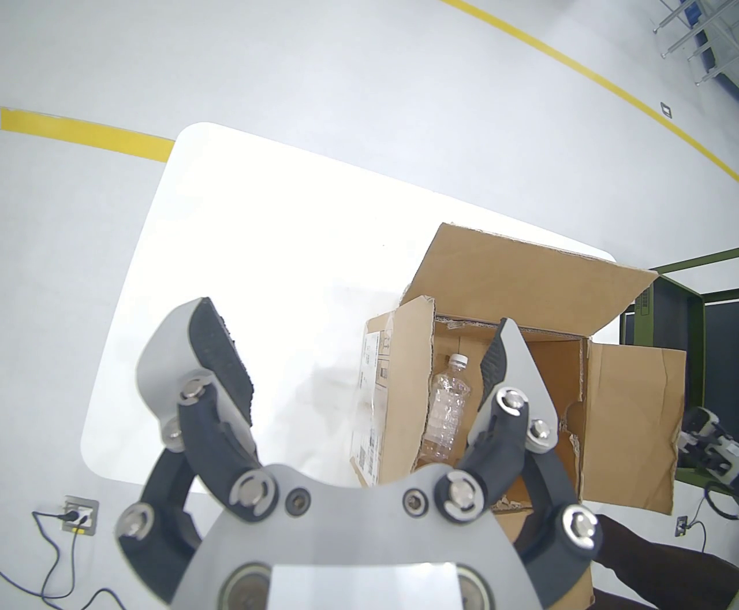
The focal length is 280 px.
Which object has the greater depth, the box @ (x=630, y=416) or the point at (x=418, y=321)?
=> box @ (x=630, y=416)
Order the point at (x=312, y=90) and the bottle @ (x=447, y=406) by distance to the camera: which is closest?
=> bottle @ (x=447, y=406)
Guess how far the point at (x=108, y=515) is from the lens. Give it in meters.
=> 0.815
